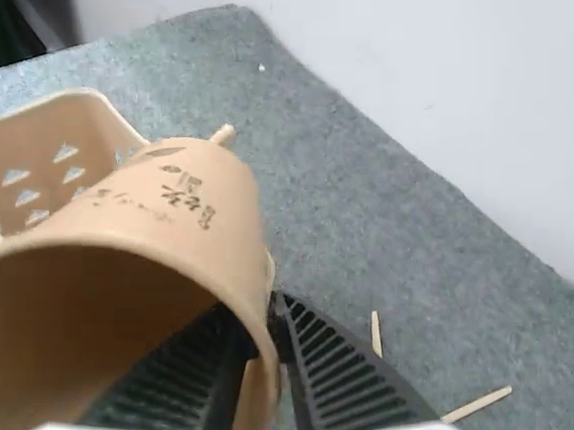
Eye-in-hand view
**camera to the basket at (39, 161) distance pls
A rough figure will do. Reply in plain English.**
I'd say 0.24 metres.

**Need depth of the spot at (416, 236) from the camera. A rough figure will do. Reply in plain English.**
Estimated at 0.39 metres.

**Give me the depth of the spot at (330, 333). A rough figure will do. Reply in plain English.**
The camera is 0.11 metres from the spot at (330, 333).

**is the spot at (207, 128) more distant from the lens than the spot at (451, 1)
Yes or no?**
Yes

